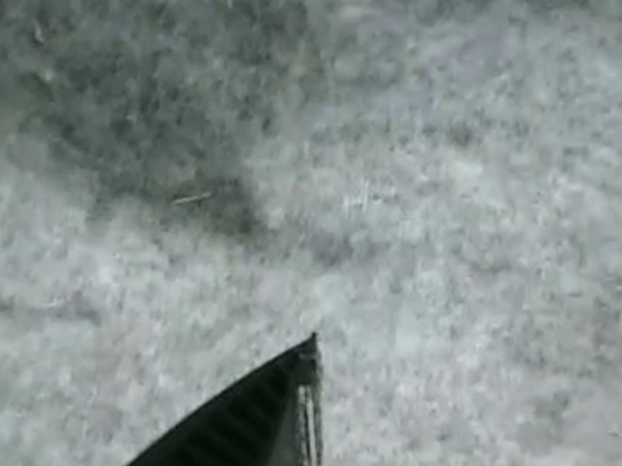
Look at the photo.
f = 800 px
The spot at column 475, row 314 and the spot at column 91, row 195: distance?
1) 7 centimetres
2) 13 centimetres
1)
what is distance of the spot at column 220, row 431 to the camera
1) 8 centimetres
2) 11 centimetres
2)
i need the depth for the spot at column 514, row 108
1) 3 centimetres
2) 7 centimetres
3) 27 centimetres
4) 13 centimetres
4)
